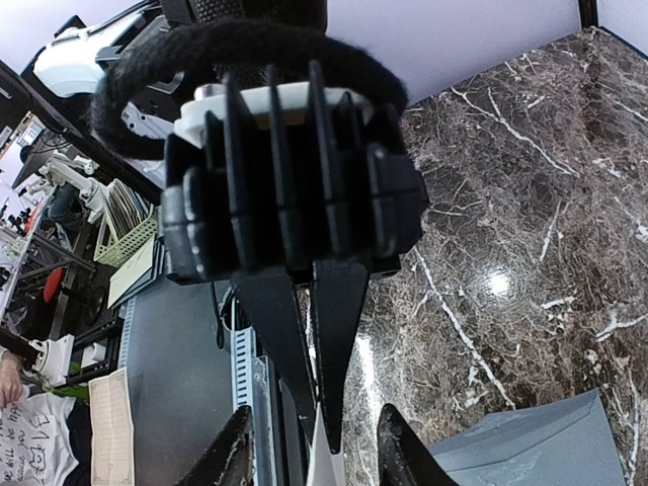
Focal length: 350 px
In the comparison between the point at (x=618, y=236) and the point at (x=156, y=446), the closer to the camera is the point at (x=618, y=236).
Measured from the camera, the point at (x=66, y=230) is 2.849m away.
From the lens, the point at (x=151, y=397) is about 0.564m away.
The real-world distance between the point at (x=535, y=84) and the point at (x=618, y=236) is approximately 0.296m.
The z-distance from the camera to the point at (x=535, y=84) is 0.445m.
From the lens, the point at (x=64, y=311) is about 2.577m away.
